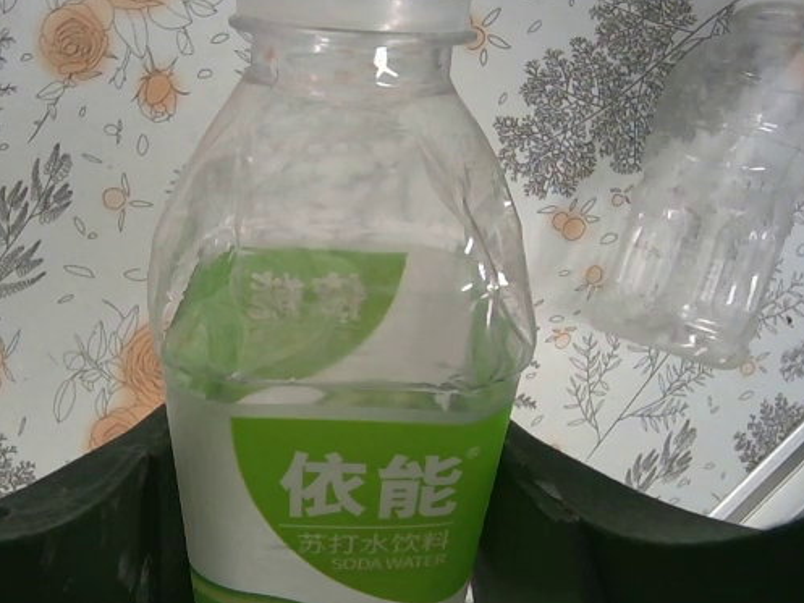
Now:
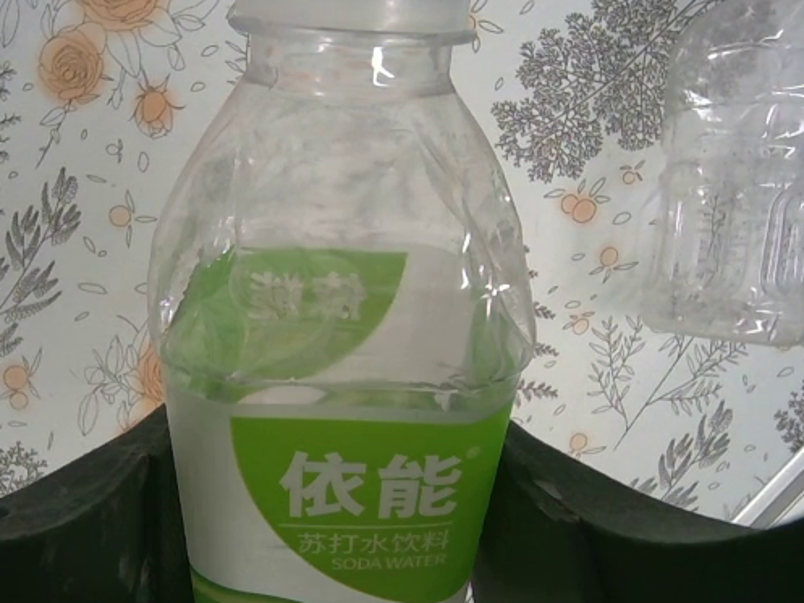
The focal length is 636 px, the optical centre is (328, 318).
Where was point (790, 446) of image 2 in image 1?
[745, 466]
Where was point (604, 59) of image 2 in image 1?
[603, 83]
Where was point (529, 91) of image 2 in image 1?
[531, 108]
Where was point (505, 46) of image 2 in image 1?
[511, 62]
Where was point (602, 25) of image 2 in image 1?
[604, 51]
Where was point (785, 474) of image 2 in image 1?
[739, 492]
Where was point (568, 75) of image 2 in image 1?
[569, 96]
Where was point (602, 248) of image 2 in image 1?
[588, 266]
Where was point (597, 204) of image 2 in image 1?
[587, 223]
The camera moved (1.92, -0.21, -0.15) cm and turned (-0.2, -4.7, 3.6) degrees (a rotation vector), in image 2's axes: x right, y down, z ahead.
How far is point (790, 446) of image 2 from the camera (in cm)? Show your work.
Match in image 1: (745, 466)
Lens distortion: small
With the camera's turn undone = (745, 466) rotated by (0.2, 4.7, -3.6) degrees = (833, 443)
Disparity in x = 833 - 790 = 43 px
Pixels from centre = 833 - 328 = 505 px
Depth = (focal length * move right - pixels from centre * move ahead) / disparity = (636 * 1.92 - 505 * (-0.15)) / 43 = (1221.12 - (-75.75)) / 43 = 1296.87 / 43 = 30.2 cm
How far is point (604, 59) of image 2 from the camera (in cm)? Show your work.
Match in image 1: (603, 83)
Lens distortion: small
With the camera's turn undone = (603, 83) rotated by (0.2, 4.7, -3.6) degrees = (651, 52)
Disparity in x = 651 - 604 = 47 px
Pixels from centre = 651 - 328 = 323 px
Depth = (focal length * move right - pixels from centre * move ahead) / disparity = (636 * 1.92 - 323 * (-0.15)) / 47 = (1221.12 - (-48.45)) / 47 = 1269.57 / 47 = 27.0 cm
